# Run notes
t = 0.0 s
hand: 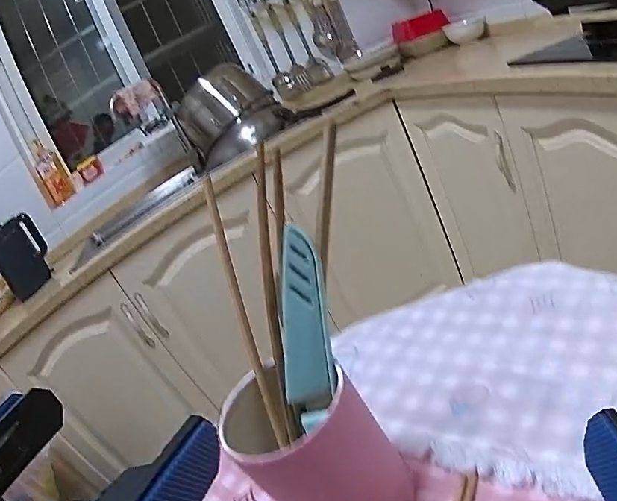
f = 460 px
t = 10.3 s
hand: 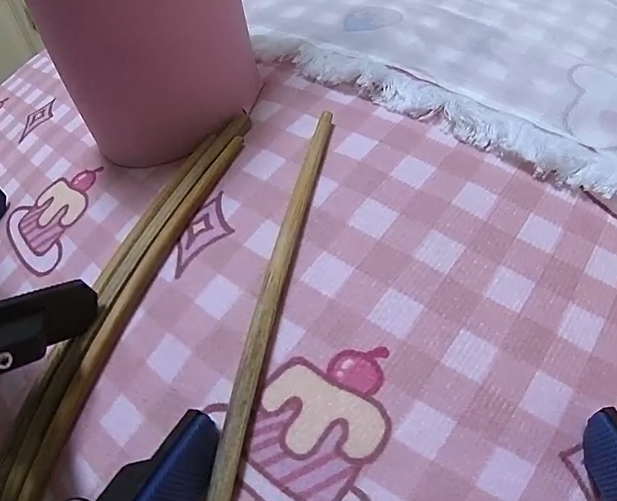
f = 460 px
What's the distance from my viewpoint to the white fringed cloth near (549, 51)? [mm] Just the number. 185
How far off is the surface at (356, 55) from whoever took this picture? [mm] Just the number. 199
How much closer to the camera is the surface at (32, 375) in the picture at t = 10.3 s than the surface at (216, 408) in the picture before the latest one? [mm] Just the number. 1123
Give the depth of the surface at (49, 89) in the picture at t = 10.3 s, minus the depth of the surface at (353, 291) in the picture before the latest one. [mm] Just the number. -1072
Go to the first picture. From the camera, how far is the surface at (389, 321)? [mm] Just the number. 438
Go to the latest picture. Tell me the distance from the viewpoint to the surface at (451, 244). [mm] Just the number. 137
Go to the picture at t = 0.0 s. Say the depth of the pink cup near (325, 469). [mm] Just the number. 215
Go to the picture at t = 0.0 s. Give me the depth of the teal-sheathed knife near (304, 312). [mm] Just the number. 246
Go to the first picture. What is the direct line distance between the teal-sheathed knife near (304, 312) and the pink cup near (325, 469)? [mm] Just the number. 83
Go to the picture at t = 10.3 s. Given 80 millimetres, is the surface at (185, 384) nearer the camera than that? no
